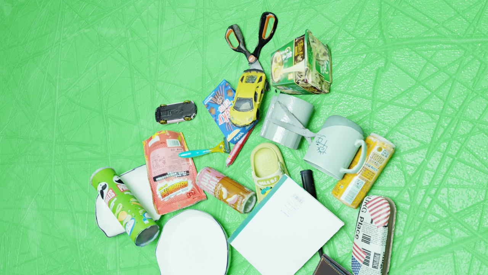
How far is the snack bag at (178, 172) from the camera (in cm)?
88.9
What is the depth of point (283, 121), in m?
0.740
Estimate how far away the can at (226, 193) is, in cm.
81.9
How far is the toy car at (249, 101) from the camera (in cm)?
81.0
